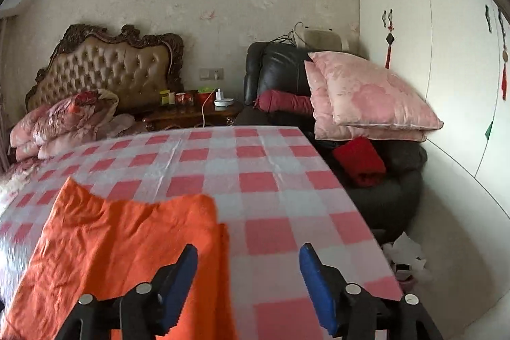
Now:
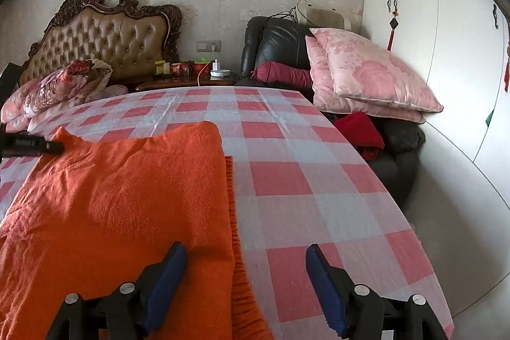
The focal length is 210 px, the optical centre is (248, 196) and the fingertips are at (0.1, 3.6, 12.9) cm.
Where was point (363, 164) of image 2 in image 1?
[352, 211]
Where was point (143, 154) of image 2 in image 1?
[151, 223]
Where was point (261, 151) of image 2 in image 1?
[255, 207]
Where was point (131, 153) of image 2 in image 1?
[141, 220]
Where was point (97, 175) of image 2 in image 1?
[112, 240]
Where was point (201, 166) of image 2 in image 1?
[199, 239]
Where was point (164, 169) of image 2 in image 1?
[169, 240]
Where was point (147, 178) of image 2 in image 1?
[155, 248]
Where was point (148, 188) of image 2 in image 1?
[156, 258]
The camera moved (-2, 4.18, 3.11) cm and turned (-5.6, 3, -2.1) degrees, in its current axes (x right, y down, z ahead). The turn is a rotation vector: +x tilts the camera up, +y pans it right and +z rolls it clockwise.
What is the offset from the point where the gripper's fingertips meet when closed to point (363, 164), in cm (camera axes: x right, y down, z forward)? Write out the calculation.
In image 1: (352, 211)
Lens distortion: too large to triangulate
Depth by eye ~ 24.8 cm
Right of the camera ~ 15.3 cm
Down from the camera ~ -4.2 cm
Offset = (right, down, depth) - fingertips = (15.3, -4.2, 24.8) - (0.1, 3.6, 12.9) = (15.2, -7.8, 11.9) cm
If I closed now, would that point be between the fingertips? no
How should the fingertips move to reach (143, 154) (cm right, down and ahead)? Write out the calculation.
In image 1: (151, 223)
Lens distortion: too large to triangulate
Depth by eye ~ 16.3 cm
Right of the camera ~ -9.1 cm
Down from the camera ~ -3.6 cm
Offset = (right, down, depth) - fingertips = (-9.1, -3.6, 16.3) - (0.1, 3.6, 12.9) = (-9.2, -7.2, 3.4) cm
If I closed now, would that point be between the fingertips? no
